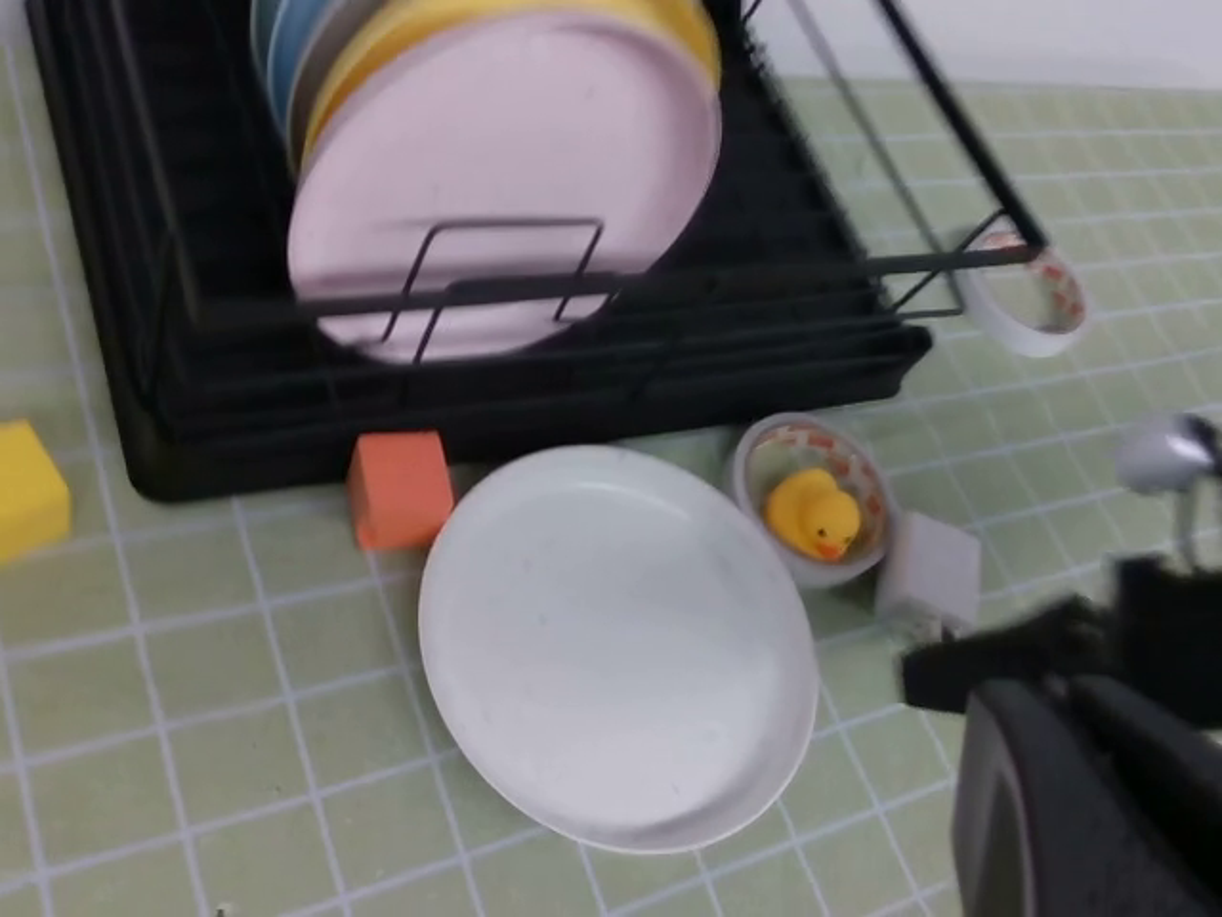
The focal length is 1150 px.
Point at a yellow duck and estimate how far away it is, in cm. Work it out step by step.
Location: (812, 514)
Edge pixels: (780, 483), (847, 549)
Span in pixels = sqrt((847 - 780)^2 + (549 - 483)^2) = 94 px
True span ≈ 4.8 cm
Depth = focal length * true span / span in pixels = 1150 * 4.8 / 94 = 58.7 cm
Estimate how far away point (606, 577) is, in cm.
55.9
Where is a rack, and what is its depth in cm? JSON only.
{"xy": [766, 314], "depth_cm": 65.0}
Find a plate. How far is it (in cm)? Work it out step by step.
Location: (617, 648)
Edge pixels: (465, 498), (771, 803)
Span in pixels = sqrt((771 - 465)^2 + (803 - 498)^2) = 432 px
True span ≈ 19.4 cm
Depth = focal length * true span / span in pixels = 1150 * 19.4 / 432 = 51.6 cm
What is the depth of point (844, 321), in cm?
61.6
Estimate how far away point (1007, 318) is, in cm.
75.5
